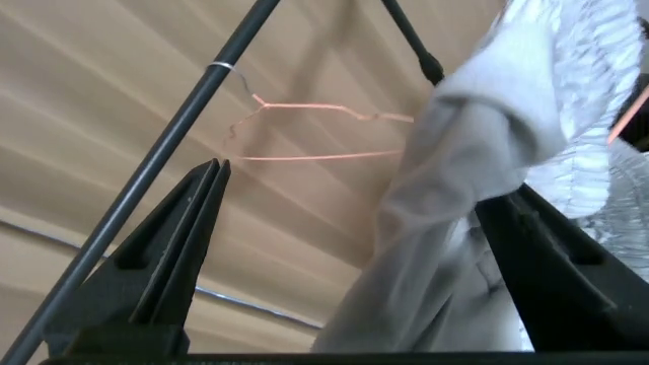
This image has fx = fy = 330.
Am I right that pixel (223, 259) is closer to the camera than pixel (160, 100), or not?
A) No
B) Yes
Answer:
A) No
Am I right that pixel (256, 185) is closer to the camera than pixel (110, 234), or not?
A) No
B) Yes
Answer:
A) No
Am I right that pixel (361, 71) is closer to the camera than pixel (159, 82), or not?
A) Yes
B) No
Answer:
B) No
